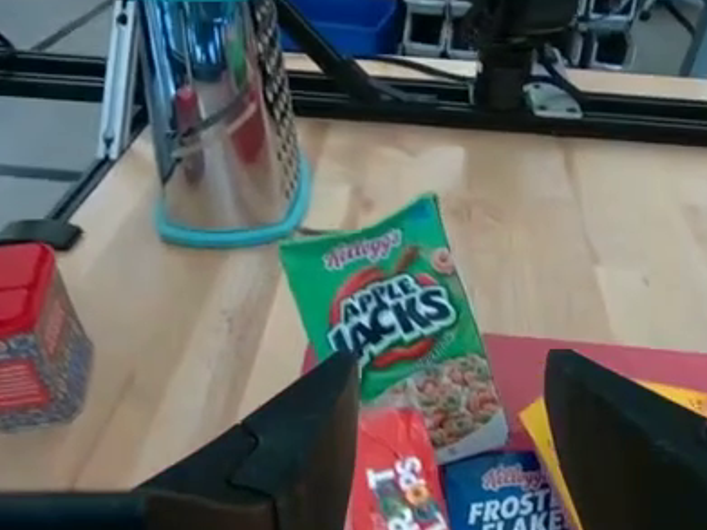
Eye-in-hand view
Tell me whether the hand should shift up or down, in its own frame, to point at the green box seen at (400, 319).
down
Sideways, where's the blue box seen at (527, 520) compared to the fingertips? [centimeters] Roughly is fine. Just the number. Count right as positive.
5
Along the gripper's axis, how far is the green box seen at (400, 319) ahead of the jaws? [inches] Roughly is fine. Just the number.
5
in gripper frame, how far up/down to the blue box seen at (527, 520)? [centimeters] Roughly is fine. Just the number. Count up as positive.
-14
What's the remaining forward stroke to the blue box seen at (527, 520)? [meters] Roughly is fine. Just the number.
0.11
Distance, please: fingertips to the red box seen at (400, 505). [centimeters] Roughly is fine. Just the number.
8
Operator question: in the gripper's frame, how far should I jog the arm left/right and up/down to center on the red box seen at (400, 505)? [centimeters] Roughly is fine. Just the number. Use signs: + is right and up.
(-1, -7)
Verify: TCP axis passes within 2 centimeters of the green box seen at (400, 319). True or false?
false
